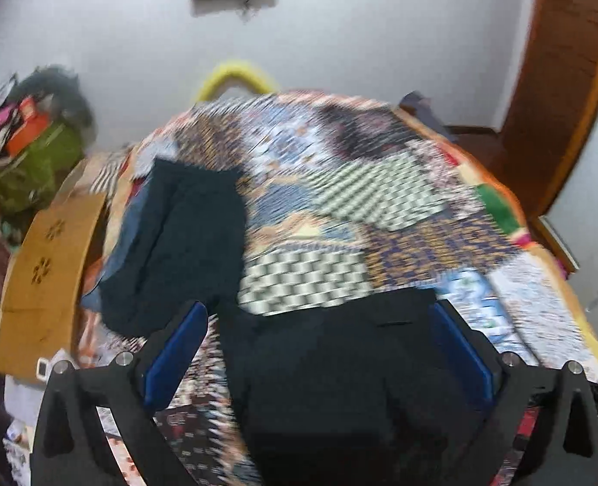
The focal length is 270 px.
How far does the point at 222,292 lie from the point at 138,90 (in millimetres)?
1344

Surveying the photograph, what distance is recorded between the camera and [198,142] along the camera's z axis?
0.569 m

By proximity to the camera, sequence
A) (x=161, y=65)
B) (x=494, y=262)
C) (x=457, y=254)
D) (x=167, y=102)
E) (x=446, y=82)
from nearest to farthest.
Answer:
1. (x=494, y=262)
2. (x=457, y=254)
3. (x=161, y=65)
4. (x=167, y=102)
5. (x=446, y=82)

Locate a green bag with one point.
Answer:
(36, 169)

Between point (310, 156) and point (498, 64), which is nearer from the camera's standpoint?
point (310, 156)

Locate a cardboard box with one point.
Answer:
(44, 277)

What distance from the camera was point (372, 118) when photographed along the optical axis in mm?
606

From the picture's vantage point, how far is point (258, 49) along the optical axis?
107.0cm

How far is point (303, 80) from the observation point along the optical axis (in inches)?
49.56

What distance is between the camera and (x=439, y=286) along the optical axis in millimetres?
351

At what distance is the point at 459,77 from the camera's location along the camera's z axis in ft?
4.439

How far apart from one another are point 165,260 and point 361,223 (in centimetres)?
31.6

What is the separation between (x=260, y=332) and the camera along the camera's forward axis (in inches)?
9.83

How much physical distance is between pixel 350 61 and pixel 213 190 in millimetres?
1253

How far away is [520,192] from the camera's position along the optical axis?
4.387 feet

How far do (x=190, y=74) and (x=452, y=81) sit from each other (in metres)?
1.682

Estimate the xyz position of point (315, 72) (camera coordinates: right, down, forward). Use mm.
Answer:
(78, -925, 1234)

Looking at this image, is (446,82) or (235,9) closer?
(235,9)

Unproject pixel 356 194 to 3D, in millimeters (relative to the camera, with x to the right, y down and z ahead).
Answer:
(102, -87, 460)
